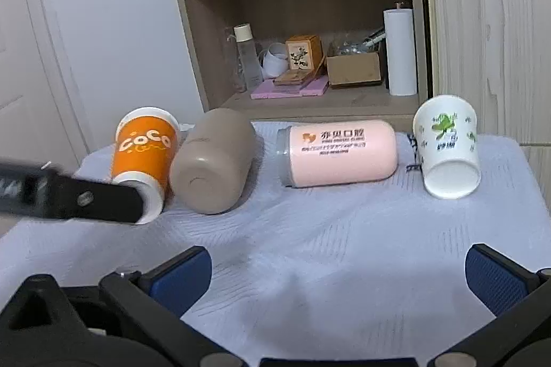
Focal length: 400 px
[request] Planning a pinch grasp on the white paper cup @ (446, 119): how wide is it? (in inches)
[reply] 2.1 in
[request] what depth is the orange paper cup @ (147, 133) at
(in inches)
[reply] 16.2 in
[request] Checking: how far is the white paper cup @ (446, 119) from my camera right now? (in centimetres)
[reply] 36.0 cm
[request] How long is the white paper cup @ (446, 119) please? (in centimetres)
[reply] 10.1 cm
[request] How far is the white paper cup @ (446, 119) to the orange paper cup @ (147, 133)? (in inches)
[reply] 12.5 in
